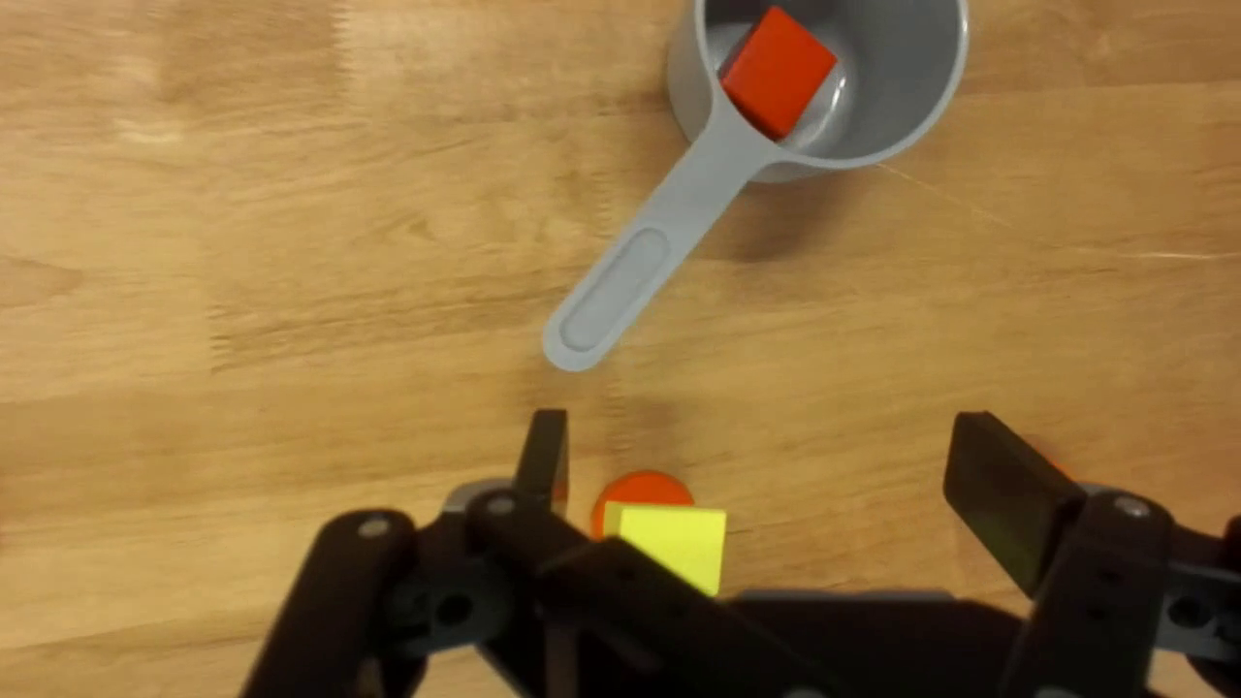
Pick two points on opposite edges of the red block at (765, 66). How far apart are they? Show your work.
Real span ≈ 2.8 cm
Edge pixels: (740, 47), (811, 101)
Apparent span = √((811 − 740)² + (101 − 47)²) = 89 px
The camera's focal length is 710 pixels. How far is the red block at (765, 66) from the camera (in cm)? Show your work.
Distance from the camera = focal length × real span / apparent span = 710 × 2.8 / 89 = 22.3 cm
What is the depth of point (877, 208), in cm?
27.5
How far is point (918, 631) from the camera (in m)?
0.090
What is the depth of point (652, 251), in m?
0.200
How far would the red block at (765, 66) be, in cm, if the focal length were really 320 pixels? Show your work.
Distance from the camera = focal length × real span / apparent span = 320 × 2.8 / 89 = 10.1 cm
